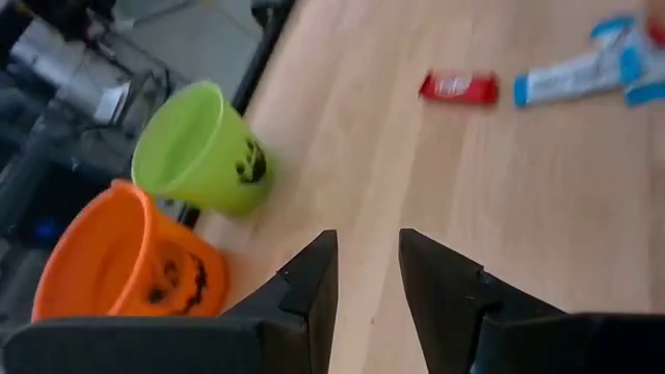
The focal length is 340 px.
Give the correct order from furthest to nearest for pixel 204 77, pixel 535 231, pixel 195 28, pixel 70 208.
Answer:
pixel 195 28 → pixel 204 77 → pixel 70 208 → pixel 535 231

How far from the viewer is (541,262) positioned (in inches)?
10.30

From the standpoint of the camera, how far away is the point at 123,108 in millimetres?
2702

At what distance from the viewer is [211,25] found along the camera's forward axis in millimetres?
2841

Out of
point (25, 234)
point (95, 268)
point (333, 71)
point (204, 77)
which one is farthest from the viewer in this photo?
point (204, 77)

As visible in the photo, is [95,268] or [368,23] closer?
[95,268]

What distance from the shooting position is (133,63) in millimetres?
3027

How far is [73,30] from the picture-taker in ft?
9.03

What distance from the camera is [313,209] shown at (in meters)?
0.39

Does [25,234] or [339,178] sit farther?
[25,234]

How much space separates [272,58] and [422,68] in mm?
282

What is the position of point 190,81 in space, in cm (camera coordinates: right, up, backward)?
(-110.8, 83.5, -257.6)

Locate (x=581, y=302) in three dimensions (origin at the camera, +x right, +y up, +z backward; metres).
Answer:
(0.177, -0.081, -0.239)

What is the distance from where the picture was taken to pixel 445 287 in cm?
7.1

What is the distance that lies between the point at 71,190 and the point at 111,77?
136.7cm

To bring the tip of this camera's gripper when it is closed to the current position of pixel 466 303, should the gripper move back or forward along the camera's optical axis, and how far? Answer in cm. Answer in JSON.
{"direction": "back", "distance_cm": 4.7}

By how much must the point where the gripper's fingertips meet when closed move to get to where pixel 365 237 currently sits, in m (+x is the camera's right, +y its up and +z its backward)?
(0.021, -0.029, -0.234)

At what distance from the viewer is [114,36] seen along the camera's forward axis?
3.36m

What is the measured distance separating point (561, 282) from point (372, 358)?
0.16 m

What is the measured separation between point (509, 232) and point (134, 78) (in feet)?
10.46

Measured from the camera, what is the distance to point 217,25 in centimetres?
278.5

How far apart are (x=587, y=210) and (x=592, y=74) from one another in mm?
125

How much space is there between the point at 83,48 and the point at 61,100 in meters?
0.51

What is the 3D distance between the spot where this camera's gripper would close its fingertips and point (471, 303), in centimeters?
5.1

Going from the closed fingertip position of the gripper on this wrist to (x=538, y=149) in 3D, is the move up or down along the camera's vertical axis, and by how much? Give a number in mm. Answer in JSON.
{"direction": "up", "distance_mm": 56}

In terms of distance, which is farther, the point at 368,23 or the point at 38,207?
the point at 38,207

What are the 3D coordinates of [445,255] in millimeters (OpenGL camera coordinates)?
(28, -16, -85)
